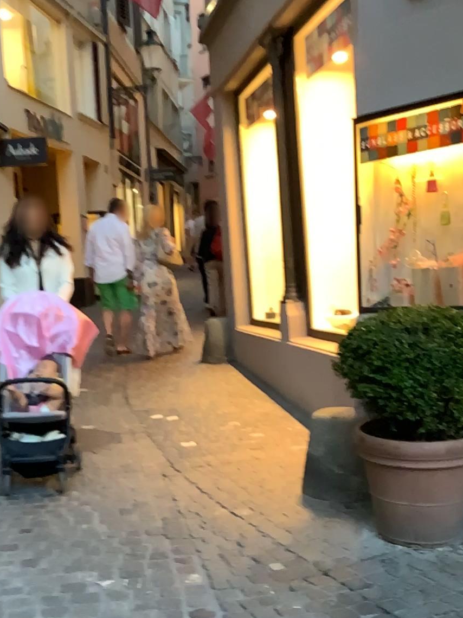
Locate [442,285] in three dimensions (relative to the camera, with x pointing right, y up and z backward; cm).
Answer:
(102, 11, -427)

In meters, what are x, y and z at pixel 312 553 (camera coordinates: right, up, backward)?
(0.35, -1.05, -3.68)

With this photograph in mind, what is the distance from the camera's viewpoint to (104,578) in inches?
136

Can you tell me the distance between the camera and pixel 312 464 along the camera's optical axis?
4601 mm

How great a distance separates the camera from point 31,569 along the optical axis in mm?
3543

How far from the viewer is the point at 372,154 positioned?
448 centimetres

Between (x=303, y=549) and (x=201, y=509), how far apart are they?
778mm

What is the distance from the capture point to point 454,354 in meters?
3.50

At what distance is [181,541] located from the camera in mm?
3885

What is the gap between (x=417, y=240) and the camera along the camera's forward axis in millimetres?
4374

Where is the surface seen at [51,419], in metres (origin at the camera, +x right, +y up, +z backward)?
(-1.01, -0.62, -4.77)

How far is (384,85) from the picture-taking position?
4.38m

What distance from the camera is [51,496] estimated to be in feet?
15.1
